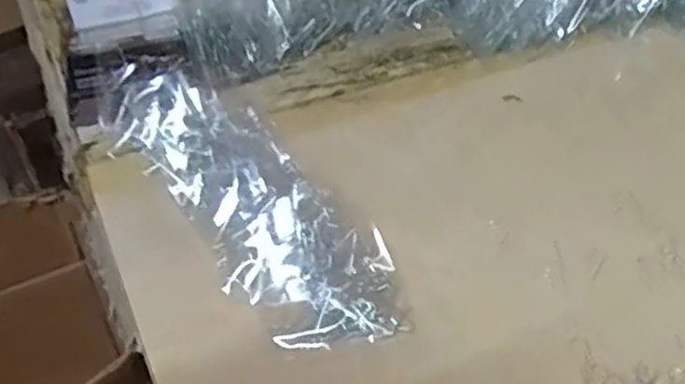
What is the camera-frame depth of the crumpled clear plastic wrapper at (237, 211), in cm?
52.3
